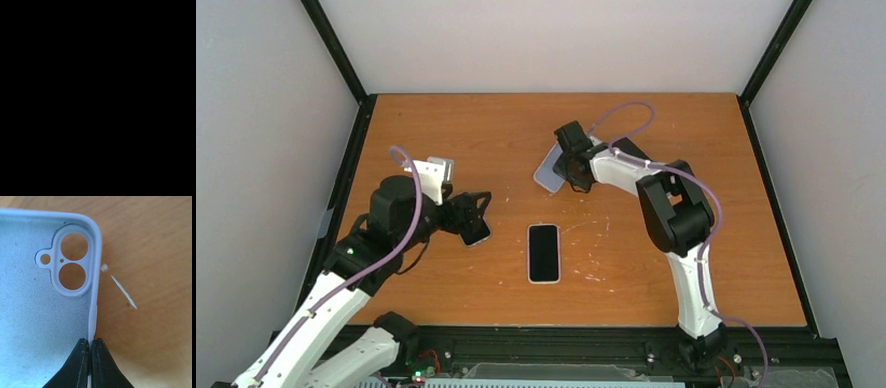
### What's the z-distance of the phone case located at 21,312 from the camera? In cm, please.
Roughly 10.5cm.

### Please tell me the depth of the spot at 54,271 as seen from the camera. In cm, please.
Roughly 10.1cm.

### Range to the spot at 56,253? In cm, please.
Roughly 10.0cm.

